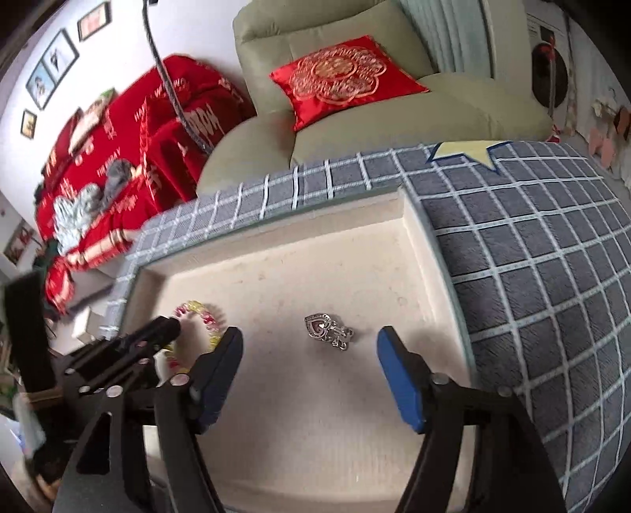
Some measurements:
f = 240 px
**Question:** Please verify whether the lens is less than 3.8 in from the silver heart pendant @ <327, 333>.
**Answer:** no

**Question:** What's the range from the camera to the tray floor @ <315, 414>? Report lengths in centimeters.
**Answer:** About 12.9 cm from the camera.

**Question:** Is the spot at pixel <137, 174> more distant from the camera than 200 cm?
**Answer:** no

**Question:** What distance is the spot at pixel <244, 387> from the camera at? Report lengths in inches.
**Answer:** That's 6.0 in.

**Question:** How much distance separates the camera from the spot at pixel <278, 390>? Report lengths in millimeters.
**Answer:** Around 144 mm.

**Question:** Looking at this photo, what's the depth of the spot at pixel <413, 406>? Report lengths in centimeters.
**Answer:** About 6.7 cm.

